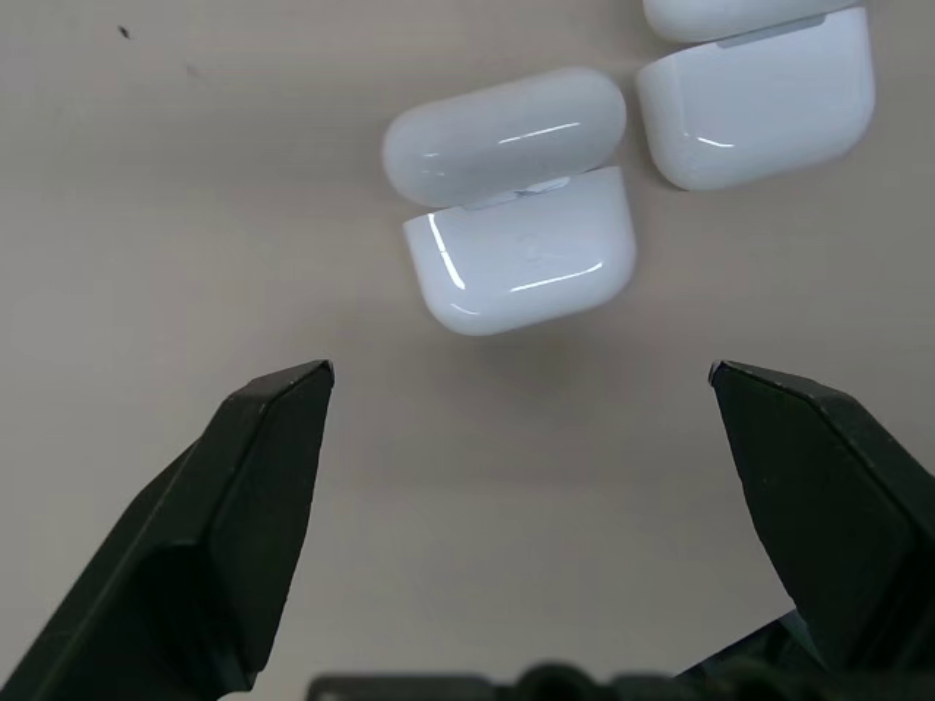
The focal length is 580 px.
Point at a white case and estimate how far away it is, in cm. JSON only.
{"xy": [531, 244], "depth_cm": 11.8}
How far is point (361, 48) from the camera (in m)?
0.12
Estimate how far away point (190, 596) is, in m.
0.06
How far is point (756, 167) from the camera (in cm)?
11.7
